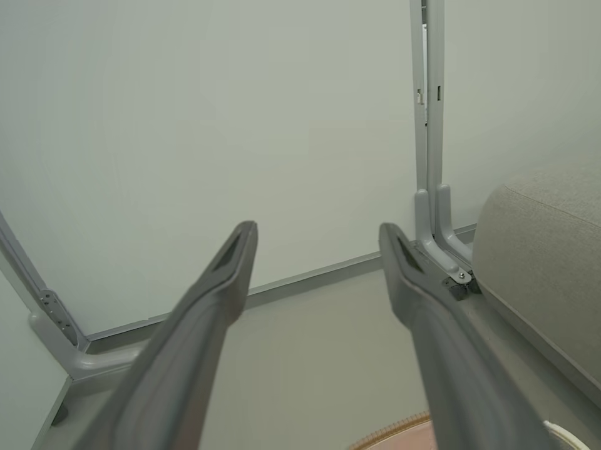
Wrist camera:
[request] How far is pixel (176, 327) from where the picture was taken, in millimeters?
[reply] Somewhere near 69 millimeters.
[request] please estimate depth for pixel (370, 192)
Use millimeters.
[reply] I'd say 805 millimeters.
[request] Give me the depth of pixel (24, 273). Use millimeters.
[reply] About 679 millimeters from the camera.
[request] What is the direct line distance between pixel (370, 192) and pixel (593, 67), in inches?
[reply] About 28.6 inches.
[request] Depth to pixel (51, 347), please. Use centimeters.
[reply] About 64.7 centimeters from the camera.
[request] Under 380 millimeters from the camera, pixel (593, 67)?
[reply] no
